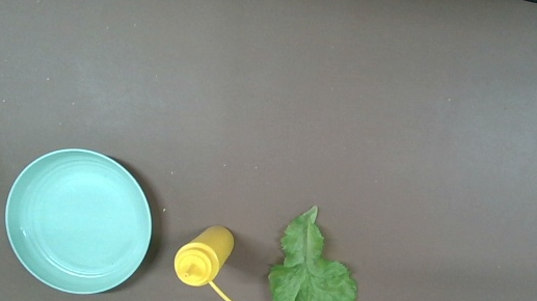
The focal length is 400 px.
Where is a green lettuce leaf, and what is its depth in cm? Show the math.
Position in the image: (311, 276)
Endpoints: (270, 291), (329, 260)
Size in the image = sqrt((329 - 270)^2 + (291 - 260)^2) = 67 px
Real size: about 9.2 cm
Depth = focal length * real size / size in the image = 400 * 9.2 / 67 = 54.9 cm
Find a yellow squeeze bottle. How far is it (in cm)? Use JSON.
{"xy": [204, 254], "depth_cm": 41.9}
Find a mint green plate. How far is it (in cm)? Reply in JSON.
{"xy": [78, 220], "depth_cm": 55.9}
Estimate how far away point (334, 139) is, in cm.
54.9
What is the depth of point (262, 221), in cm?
56.3
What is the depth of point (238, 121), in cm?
54.7
